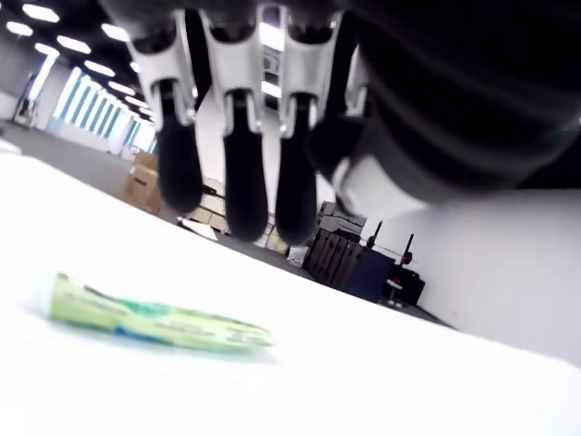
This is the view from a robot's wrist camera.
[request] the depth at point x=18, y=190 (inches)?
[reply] 13.0
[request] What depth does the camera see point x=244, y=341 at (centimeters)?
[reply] 21.8
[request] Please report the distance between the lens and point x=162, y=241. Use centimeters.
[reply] 44.7
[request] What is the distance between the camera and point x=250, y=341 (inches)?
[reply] 8.7
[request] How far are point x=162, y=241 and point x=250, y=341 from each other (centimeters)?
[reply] 26.6
